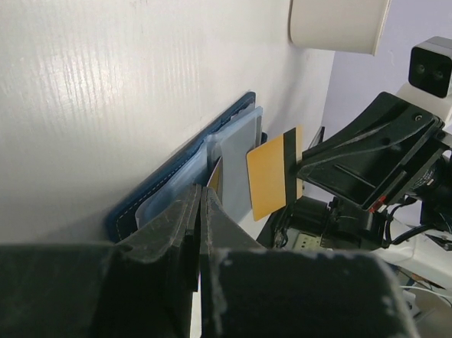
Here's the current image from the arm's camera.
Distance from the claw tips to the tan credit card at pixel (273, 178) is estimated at 11.8 centimeters.
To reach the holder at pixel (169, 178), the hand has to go left.
